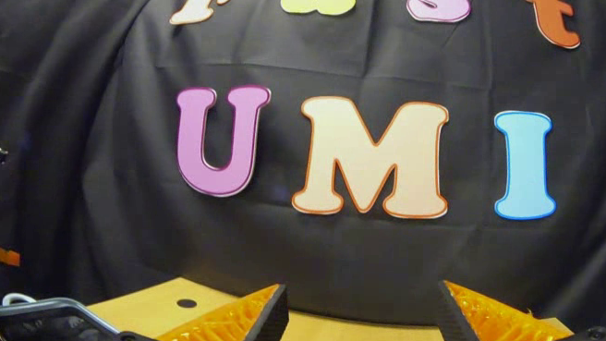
Query: Give the depth of the spot at (x=284, y=18) relative to the camera. (Unit: m) No need to be exact. Digits only.
Result: 0.76
Query: Give the depth of the spot at (x=509, y=176) relative to the camera. (Unit: m) No need to be exact. Digits only.
Result: 0.57
Query: Give the depth of the spot at (x=527, y=231) relative to the camera. (Unit: m) No need to be exact. Digits only.
Result: 0.55
Query: Give the depth of the spot at (x=345, y=85) relative to the camera. (Unit: m) No need to be exact. Digits only.
Result: 0.69
Query: Give the depth of the spot at (x=461, y=51) relative to the camera. (Unit: m) No need to be exact. Digits only.
Result: 0.63
Query: Give the depth of the spot at (x=220, y=167) relative to the camera. (Unit: m) No need to be exact. Digits only.
Result: 0.74
Query: Between the spot at (x=509, y=176) and the spot at (x=391, y=332), how far is it? (Unit: m) No need to be exact. Digits only.
Result: 0.52
Query: I need to know if the spot at (x=391, y=332) is closer than 0.2 m to the camera. (yes/no)
Result: No.
